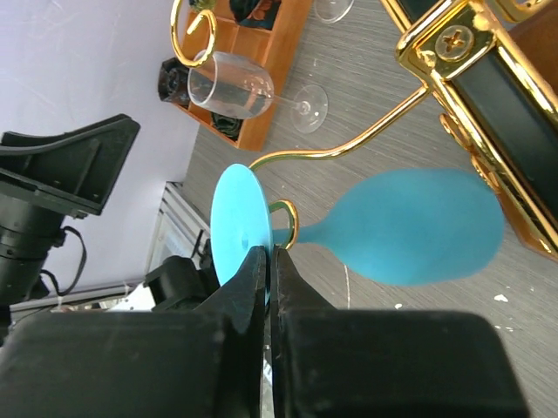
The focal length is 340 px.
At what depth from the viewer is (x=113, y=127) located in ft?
0.940

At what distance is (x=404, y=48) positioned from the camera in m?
0.092

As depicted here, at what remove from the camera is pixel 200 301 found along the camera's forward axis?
0.519 metres

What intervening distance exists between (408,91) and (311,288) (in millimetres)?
361

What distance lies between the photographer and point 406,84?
387 mm

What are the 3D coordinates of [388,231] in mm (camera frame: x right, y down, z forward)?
(58, 9, 175)

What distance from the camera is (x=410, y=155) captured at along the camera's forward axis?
385mm

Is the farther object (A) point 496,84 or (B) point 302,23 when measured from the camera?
(B) point 302,23

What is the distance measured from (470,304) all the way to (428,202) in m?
0.227

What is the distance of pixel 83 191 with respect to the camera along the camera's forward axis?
28.2 centimetres

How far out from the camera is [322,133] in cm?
47.5

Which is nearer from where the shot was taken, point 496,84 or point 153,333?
point 153,333

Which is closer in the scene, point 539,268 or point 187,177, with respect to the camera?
point 539,268

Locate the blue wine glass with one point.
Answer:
[427, 226]

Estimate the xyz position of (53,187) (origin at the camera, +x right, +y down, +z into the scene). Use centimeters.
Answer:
(-17.7, -2.0, 27.2)

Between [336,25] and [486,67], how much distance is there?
1.429 feet

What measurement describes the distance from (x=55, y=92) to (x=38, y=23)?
0.102 m

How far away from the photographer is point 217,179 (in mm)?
654
